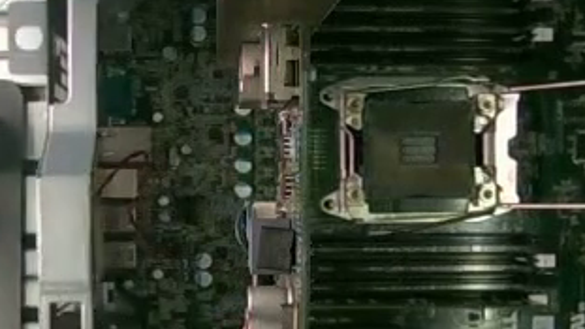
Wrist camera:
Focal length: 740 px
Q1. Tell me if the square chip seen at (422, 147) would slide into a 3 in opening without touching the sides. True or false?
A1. True.

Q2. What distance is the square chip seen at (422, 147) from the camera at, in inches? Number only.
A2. 15.2

